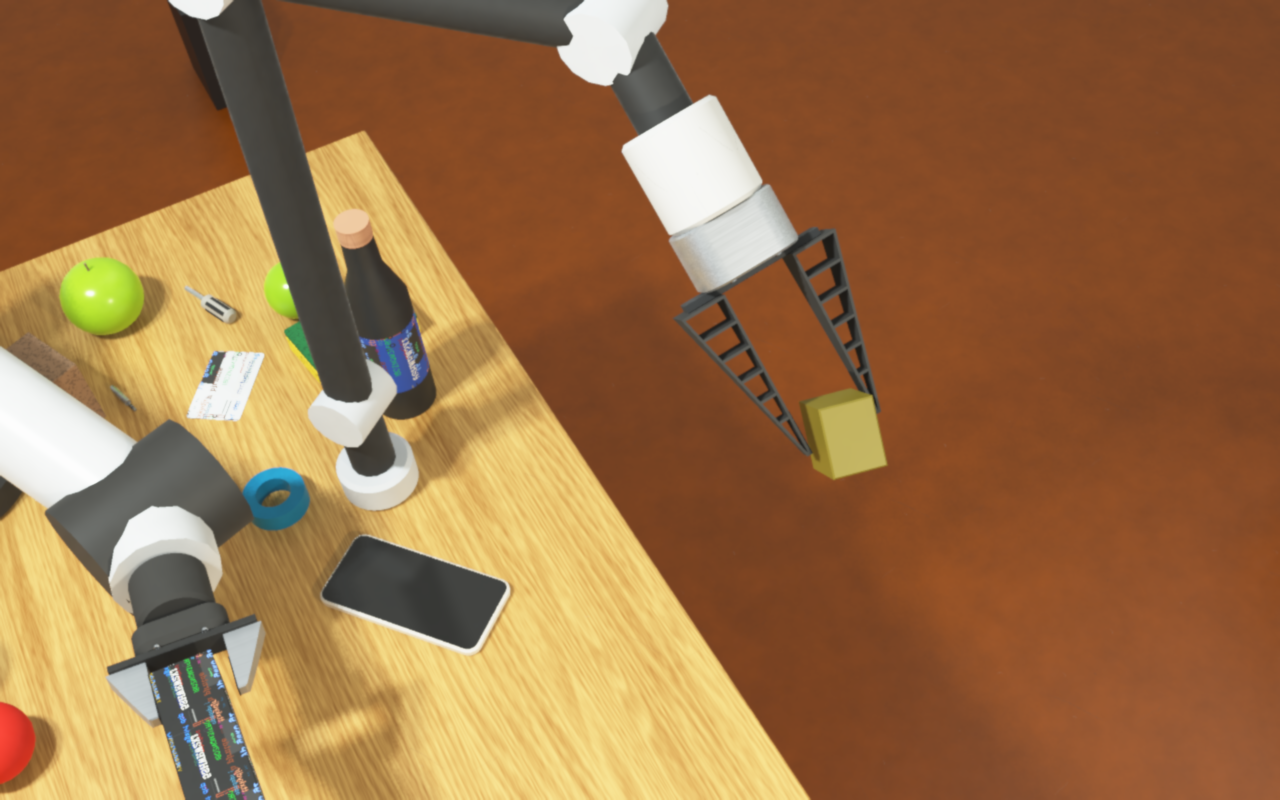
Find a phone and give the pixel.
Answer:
[416,594]

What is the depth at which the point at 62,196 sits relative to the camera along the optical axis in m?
2.73

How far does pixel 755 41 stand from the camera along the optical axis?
289.5cm

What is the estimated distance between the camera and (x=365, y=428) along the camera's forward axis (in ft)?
3.81

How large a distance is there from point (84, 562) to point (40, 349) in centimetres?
30.9

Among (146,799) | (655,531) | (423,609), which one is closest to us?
(146,799)

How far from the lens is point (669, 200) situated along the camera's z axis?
0.88 meters

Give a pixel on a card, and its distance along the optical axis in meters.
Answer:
(225,385), 1.361 meters

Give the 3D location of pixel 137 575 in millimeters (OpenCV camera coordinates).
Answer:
(-367, 128, 1010)

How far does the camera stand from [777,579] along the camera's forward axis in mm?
2067

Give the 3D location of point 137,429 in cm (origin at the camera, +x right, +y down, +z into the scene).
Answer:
(-48.5, 2.8, 133.4)

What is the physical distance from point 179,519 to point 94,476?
3.07 inches

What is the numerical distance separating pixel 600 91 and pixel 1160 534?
141.6 cm

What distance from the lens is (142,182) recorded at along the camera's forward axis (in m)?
2.74

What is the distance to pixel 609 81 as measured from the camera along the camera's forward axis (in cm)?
88.4

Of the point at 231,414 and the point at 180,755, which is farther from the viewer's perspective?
the point at 231,414

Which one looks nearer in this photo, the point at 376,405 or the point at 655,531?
the point at 376,405

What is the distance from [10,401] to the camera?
41.79 inches

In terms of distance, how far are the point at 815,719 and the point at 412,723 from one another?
92.8 centimetres
